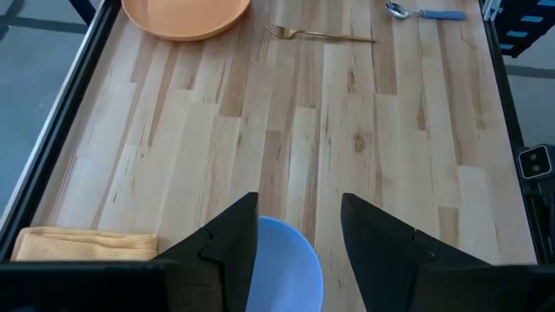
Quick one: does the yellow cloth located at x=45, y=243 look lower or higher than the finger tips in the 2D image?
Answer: The yellow cloth located at x=45, y=243 is lower in the 2D image.
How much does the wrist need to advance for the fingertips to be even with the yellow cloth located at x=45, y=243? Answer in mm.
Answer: Something like 211 millimetres.
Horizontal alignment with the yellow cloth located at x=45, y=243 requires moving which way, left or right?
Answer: Looks like left.
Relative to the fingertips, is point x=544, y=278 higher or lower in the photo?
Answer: In the photo, point x=544, y=278 appears lower than the fingertips.
